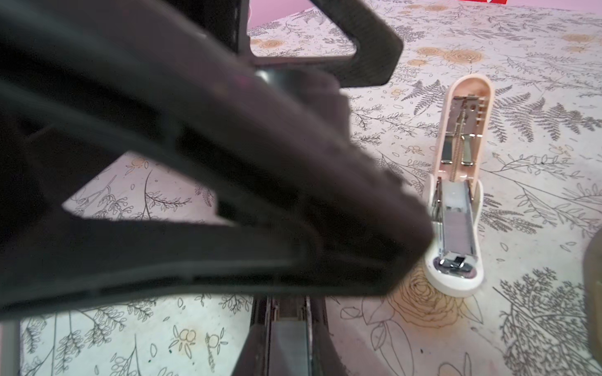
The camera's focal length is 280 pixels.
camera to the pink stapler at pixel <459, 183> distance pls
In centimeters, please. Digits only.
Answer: 16.9
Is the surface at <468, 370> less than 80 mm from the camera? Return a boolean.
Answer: false
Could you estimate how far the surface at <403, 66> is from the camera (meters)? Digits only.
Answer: 0.345
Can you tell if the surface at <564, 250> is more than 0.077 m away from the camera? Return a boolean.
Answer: true
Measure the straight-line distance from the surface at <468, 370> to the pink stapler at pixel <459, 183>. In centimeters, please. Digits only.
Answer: 9.2
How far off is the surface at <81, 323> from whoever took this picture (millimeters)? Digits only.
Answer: 150
